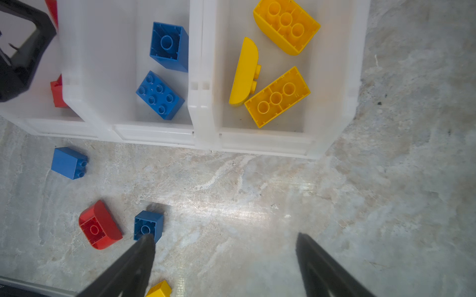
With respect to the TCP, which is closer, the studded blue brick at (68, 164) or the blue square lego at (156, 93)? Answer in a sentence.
For the studded blue brick at (68, 164) versus the blue square lego at (156, 93), the item nearer the tool tip is the blue square lego.

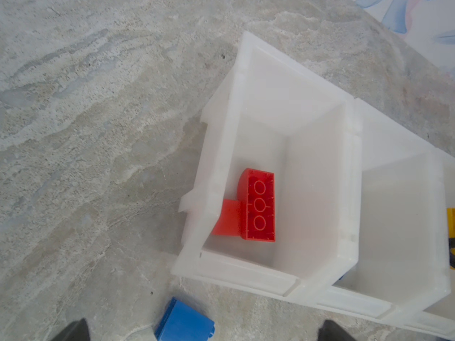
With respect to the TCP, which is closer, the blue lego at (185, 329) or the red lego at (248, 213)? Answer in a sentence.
For the blue lego at (185, 329) versus the red lego at (248, 213), the item nearer the tool tip is the blue lego.

